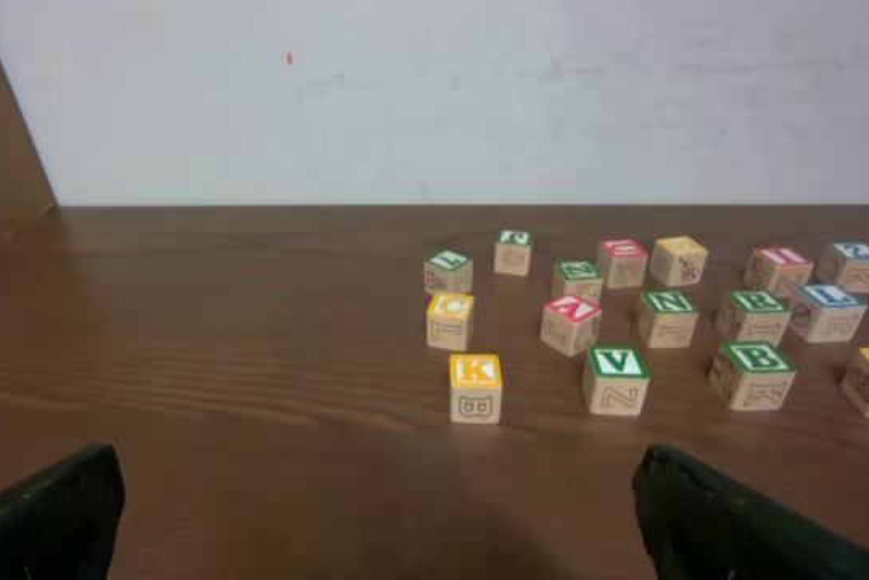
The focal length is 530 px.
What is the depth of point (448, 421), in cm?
32.5
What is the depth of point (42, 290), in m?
0.50
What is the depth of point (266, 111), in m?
0.59
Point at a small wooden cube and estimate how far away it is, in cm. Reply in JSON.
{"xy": [753, 371], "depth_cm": 30.2}
